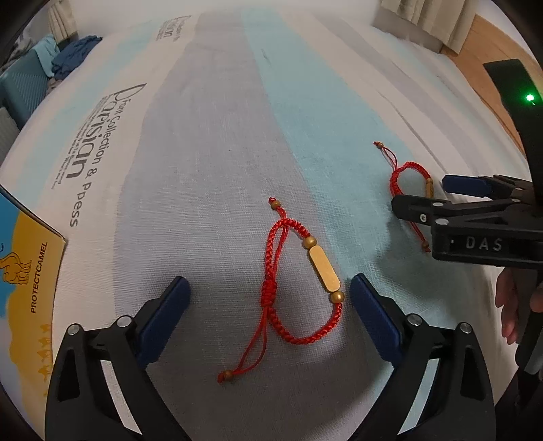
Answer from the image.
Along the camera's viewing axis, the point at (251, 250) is 12.2 centimeters out.
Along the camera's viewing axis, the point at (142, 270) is 10.9 centimeters out.
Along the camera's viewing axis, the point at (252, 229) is 12.9 centimeters out.
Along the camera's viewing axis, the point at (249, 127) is 17.9 centimeters out.
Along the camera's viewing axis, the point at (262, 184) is 14.7 centimeters out.
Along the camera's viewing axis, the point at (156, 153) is 15.6 centimeters out.
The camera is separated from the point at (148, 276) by 10.8 centimeters.
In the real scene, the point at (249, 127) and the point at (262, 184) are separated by 7.1 centimeters, point to point.
